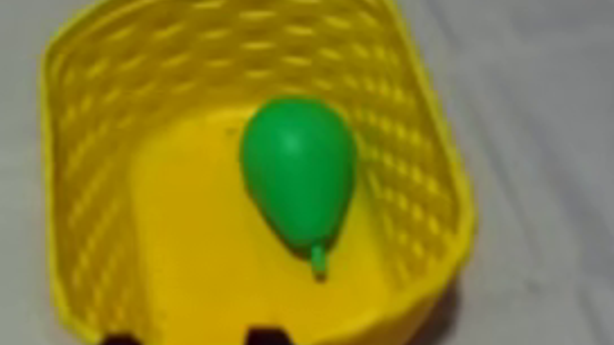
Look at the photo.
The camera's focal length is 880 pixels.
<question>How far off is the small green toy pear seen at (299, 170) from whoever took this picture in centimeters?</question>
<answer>43.6</answer>
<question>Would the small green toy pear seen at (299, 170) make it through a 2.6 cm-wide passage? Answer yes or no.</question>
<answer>no</answer>
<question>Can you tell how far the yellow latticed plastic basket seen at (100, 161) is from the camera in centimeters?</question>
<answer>46.3</answer>
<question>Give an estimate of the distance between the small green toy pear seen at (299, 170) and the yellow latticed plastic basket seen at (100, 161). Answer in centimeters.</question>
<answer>10.6</answer>
